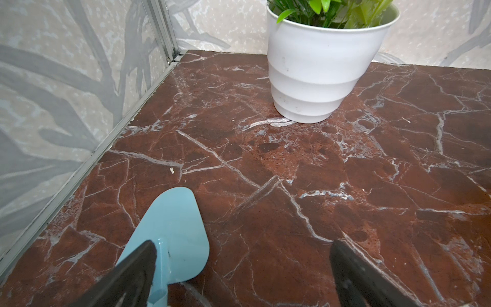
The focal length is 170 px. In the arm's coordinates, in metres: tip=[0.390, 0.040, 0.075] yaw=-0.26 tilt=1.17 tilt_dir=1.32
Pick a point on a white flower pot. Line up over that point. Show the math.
White flower pot: at (315, 74)
Spot straight below the gripper: (246, 269)
Gap right in the picture ~ 0.073 m
Gap up in the picture ~ 0.145 m
Picture right, in the arm's axes = (cos(yaw), sin(yaw)) = (cos(-0.26), sin(-0.26)) = (0.966, -0.257)
Picture up, in the arm's axes = (-sin(yaw), cos(yaw)) = (0.257, 0.966)
Move = gap right * picture right + gap up * picture up = 0.073 * (0.966, -0.257) + 0.145 * (0.257, 0.966) = (0.108, 0.121) m
New position = tip + move = (0.390, 0.040) + (0.108, 0.121) = (0.498, 0.161) m
Distance to move = sqrt(0.108**2 + 0.121**2) = 0.162 m
Already lined up (within 0.02 m)? 0.162 >= 0.02, so no
